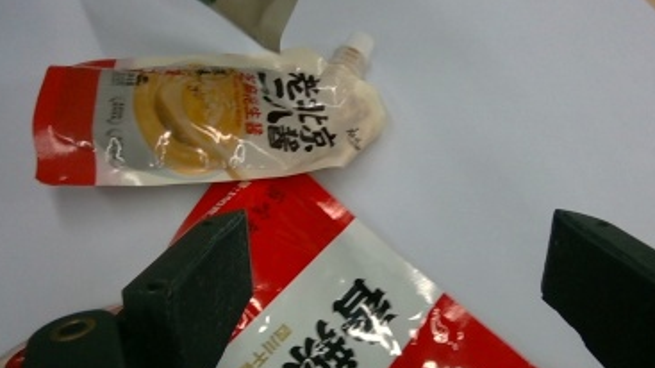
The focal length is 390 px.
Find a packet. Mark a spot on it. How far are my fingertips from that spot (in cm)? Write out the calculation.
Where the fingertips would meet: at (395, 227), depth: about 11.2 cm
Packet: at (198, 118), depth: about 18.0 cm
Ahead = object depth - fingertip depth = 18.0 - 11.2 = 6.8 cm
Right of the fingertips: about -8.6 cm
Down from the fingertips: about -4.7 cm
Distance = sqrt(ahead^2 + right^2 + down^2) = sqrt(6.8^2 + (-8.6)^2 + (-4.7)^2) = 11.9 cm
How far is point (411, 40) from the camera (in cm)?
26.1
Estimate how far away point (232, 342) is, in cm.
15.3
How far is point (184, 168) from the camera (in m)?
0.174
